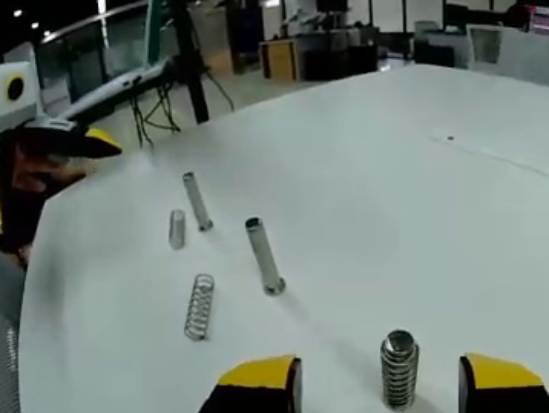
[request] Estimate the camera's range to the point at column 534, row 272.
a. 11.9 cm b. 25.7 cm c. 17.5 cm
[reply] c. 17.5 cm
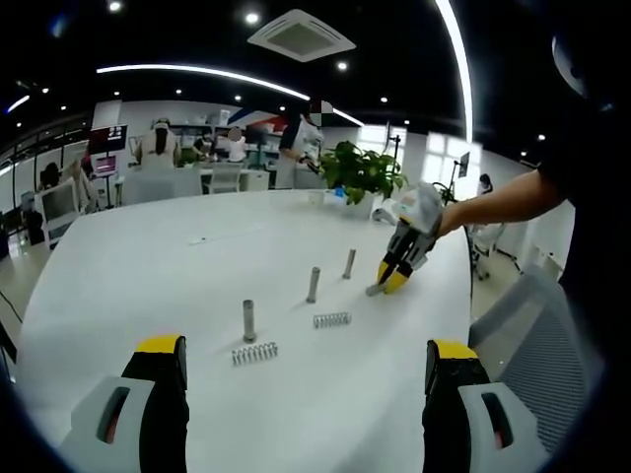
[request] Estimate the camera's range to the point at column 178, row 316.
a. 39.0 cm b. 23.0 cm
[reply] b. 23.0 cm
